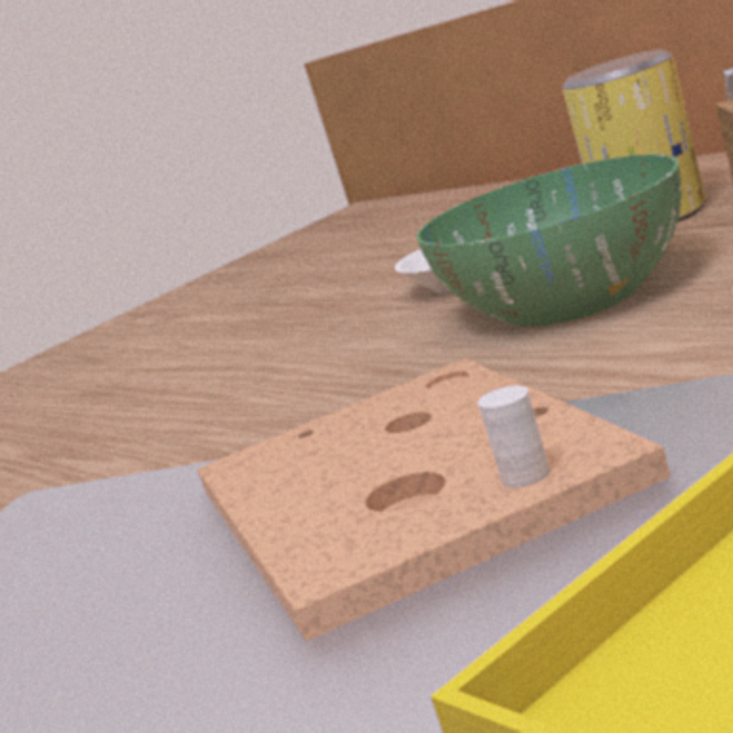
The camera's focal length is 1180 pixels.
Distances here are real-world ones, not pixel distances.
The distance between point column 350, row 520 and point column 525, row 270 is 21.9 cm.
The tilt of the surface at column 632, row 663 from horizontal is 0°.
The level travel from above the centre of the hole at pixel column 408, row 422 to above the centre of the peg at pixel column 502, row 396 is 10.7 cm.
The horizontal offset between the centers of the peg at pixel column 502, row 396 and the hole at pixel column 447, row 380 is 14.3 cm.
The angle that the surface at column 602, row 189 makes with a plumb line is 14°.
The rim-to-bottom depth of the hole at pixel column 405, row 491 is 1.1 cm.
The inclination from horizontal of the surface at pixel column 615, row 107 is 90°.
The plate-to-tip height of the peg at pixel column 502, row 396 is 3.4 cm.
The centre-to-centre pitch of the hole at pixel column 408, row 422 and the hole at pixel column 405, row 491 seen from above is 8.0 cm.
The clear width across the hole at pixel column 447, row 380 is 2.3 cm.
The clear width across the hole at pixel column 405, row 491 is 3.5 cm.
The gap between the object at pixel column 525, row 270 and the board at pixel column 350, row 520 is 5.1 cm.
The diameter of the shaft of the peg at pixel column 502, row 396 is 1.9 cm.
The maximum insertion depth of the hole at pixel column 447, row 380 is 0.3 cm.
